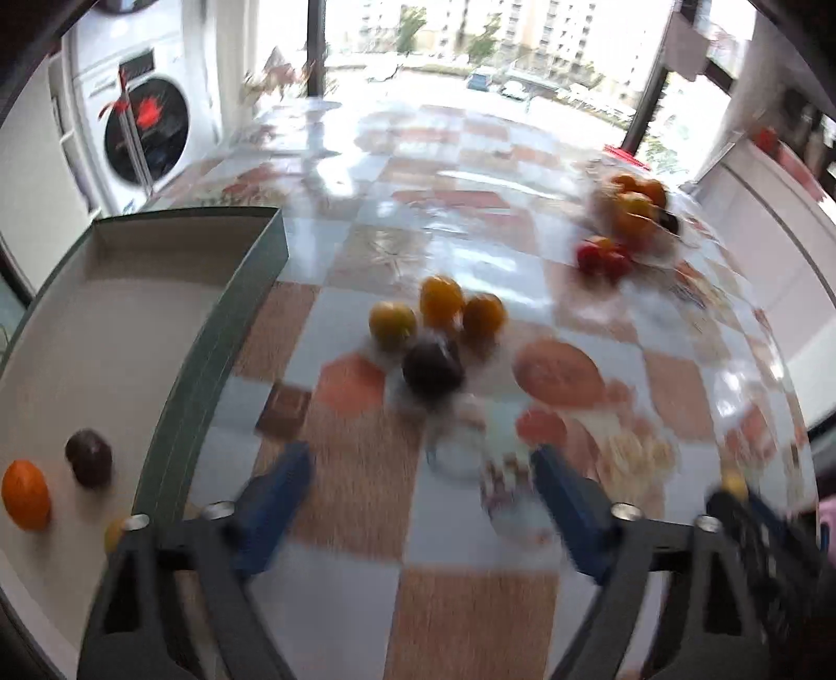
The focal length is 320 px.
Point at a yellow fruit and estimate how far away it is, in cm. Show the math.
Pixel: (393, 322)
Opposite edges: (369, 325), (416, 325)
Size in the image = 416 − 369 = 47 px
Actual size ≈ 2.1 cm
Distance = focal length × actual size ÷ size in the image = 320 × 2.1 ÷ 47 = 14.3 cm
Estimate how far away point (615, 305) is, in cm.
19.2
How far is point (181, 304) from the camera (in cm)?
15.1
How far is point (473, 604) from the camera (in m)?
0.096
